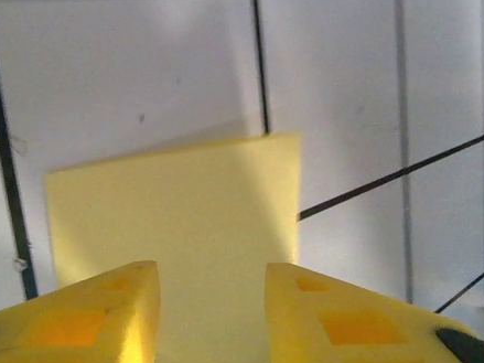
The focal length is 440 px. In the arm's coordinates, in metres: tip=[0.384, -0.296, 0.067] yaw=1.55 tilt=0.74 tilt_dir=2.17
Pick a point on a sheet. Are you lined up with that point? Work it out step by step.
Sheet: at (184, 210)
Spot straight below the gripper: (100, 220)
Error right in the image ≈ 0.032 m
Error up in the image ≈ -0.001 m
Image right, in the arm's axes = (cos(yaw), sin(yaw)) = (cos(1.55), sin(1.55)) = (0.021, 1.000)
Image up, in the arm's axes = (-sin(yaw), cos(yaw)) = (-1.000, 0.021)
Move = error right · image right + error up · image up = 0.032 · (0.021, 1.000) + (-0.001) · (-1.000, 0.021) = (0.002, 0.032) m
New position = tip + move = (0.384, -0.296) + (0.002, 0.032) = (0.386, -0.264) m
Distance to move = √(0.002² + 0.032²) = 0.032 m
Lined up (within 0.02 m)? 0.032 ≥ 0.02, so no
